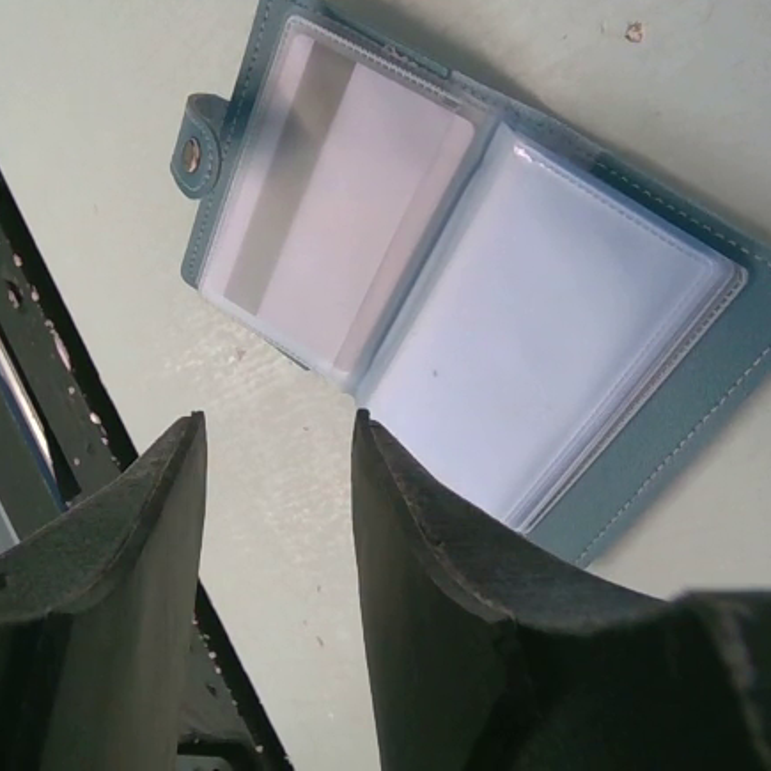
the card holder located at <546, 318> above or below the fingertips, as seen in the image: Above.
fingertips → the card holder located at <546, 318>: 81mm.
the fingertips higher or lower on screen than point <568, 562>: Higher.
